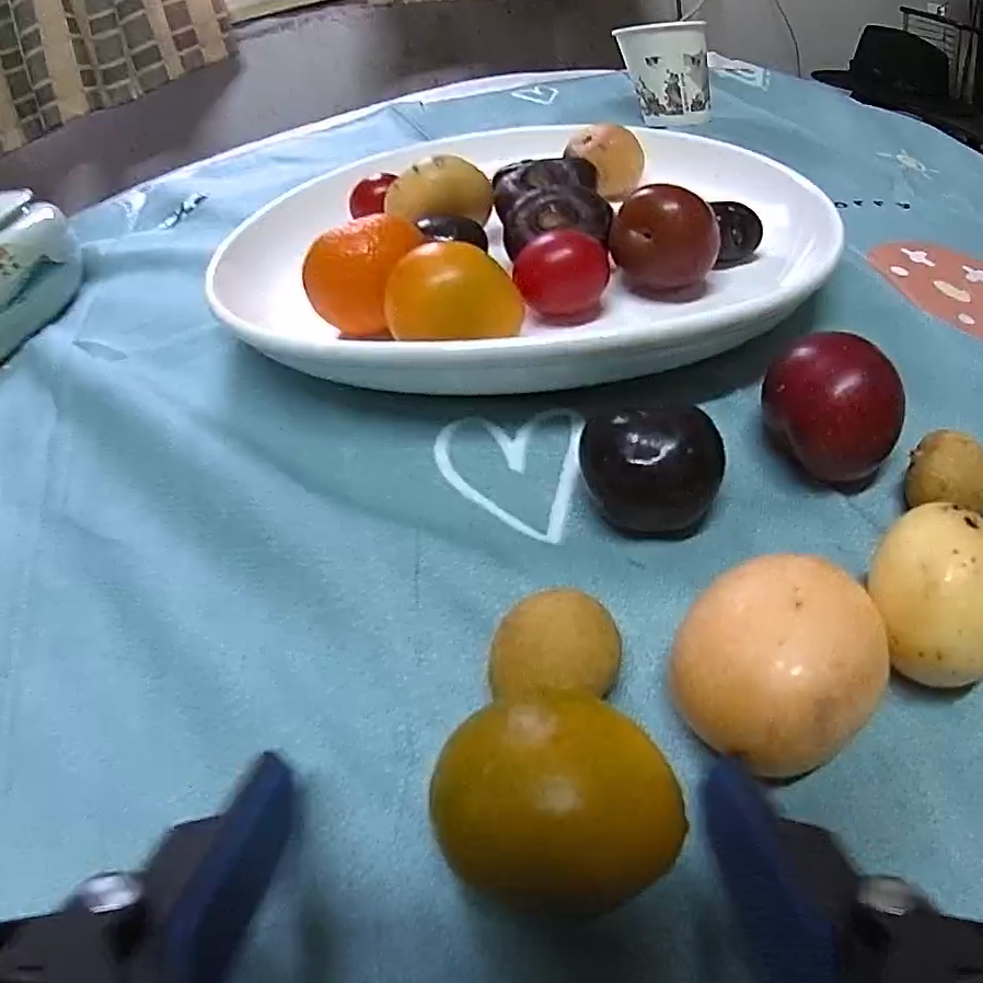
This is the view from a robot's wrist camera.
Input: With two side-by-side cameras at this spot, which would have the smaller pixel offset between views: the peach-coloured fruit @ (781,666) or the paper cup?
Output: the paper cup
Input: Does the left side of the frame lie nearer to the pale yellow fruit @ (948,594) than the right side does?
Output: no
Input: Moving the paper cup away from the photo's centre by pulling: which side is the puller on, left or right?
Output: right
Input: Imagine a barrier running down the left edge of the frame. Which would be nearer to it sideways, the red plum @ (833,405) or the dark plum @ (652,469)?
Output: the dark plum
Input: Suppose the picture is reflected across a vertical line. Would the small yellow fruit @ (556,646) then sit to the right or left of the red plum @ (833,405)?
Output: right
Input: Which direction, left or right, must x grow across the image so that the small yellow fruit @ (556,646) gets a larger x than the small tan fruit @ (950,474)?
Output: left
